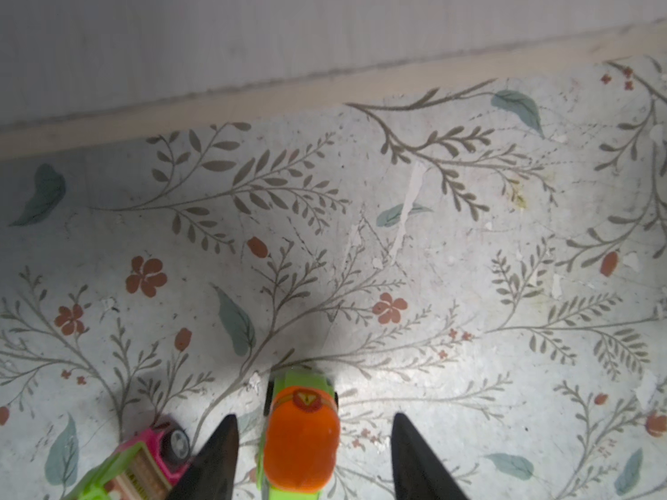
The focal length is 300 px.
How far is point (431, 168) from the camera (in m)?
0.13
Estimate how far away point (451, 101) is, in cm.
12.6
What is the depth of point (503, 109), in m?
0.13
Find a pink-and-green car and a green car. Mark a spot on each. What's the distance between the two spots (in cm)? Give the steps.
Pink-and-green car: at (121, 491), depth ~ 10.2 cm
Green car: at (297, 459), depth ~ 9.9 cm
Gap across the image ~ 6.1 cm
Depth gap = 10.2 - 9.9 = 0.3 cm
Straight-line distance = sqrt(gap across the image**2 + depth gap**2) = sqrt(6.1**2 + 0.3**2) = 6.1 cm
